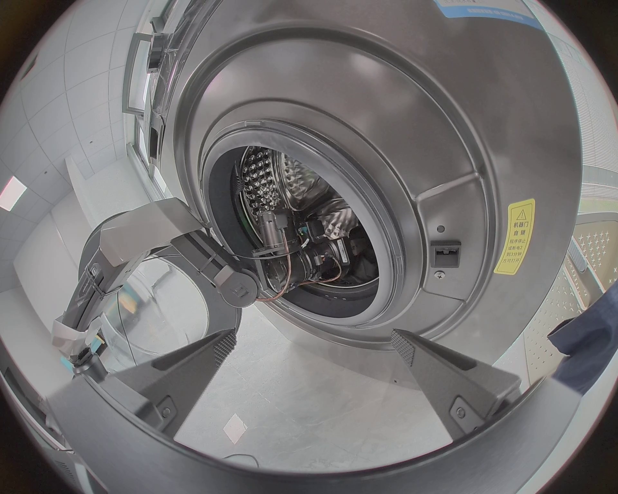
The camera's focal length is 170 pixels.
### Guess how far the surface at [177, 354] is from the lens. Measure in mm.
53

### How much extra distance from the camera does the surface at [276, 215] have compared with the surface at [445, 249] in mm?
128

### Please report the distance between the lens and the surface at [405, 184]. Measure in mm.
92

